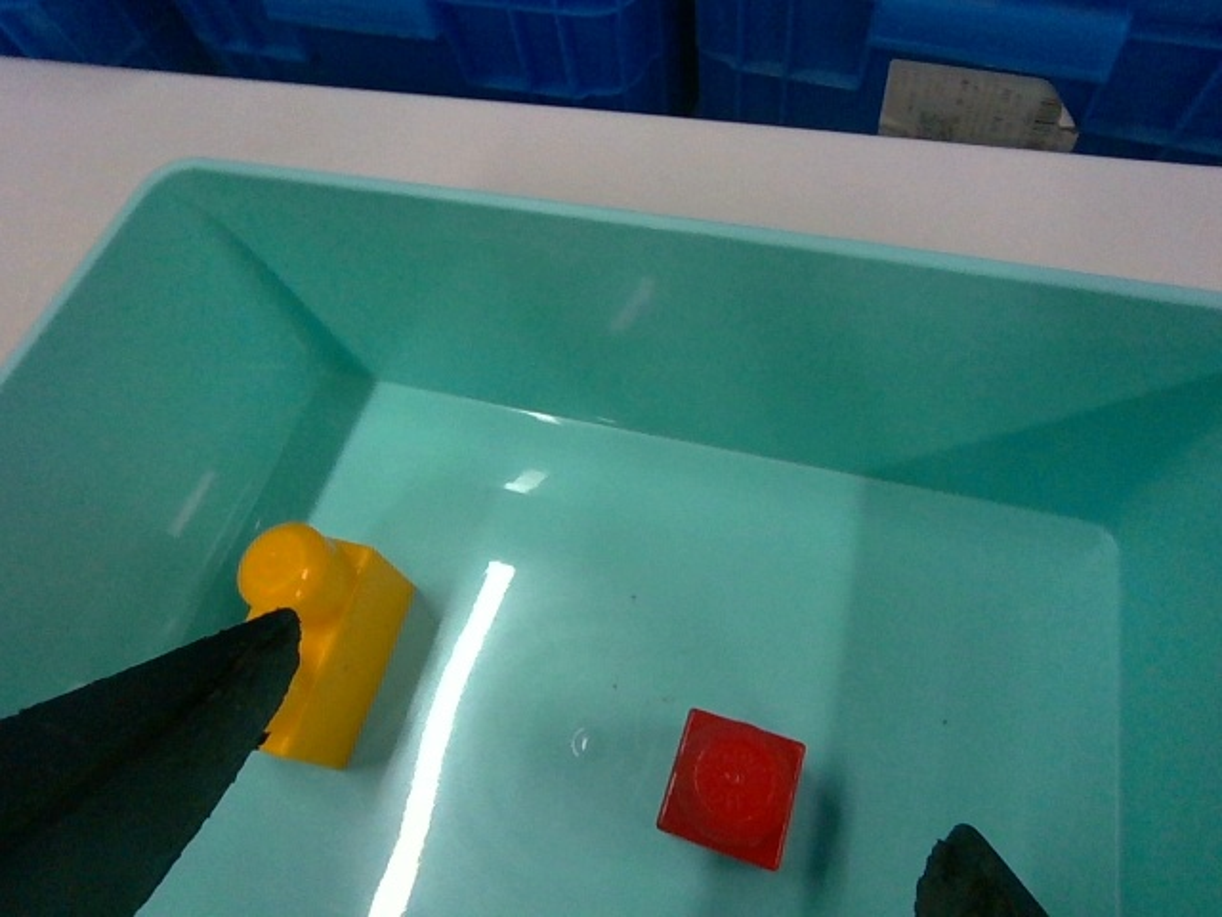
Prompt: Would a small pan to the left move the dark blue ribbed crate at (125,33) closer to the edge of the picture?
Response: no

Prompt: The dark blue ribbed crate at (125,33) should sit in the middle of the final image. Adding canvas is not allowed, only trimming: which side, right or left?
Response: right

